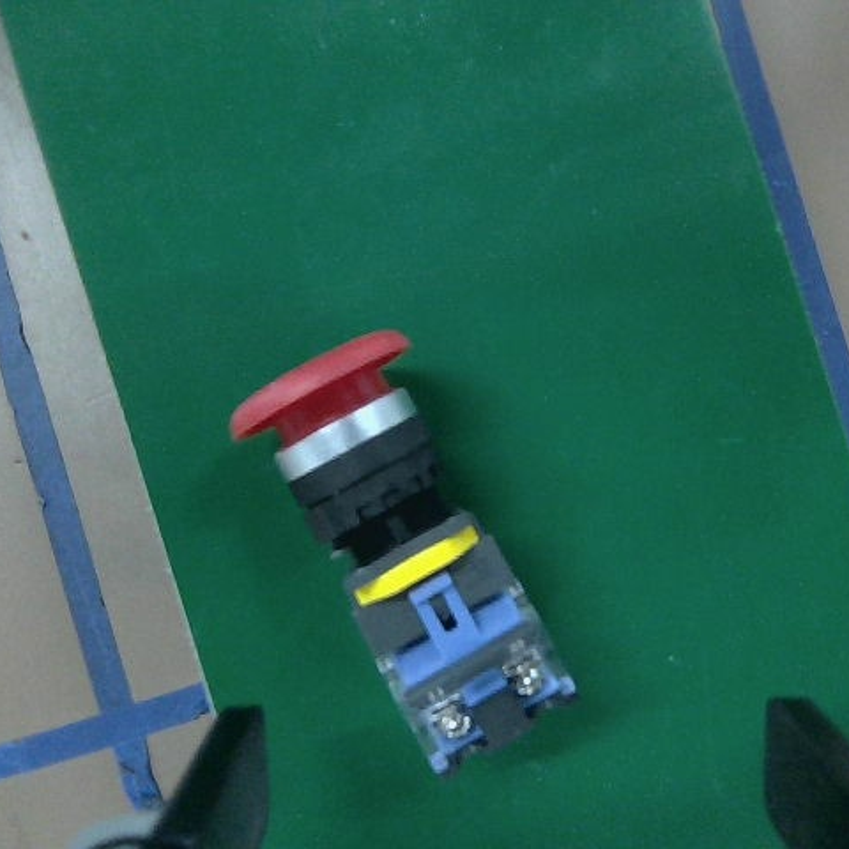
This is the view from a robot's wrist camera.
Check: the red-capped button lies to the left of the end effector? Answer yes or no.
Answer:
Yes
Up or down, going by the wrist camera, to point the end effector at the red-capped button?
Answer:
Up
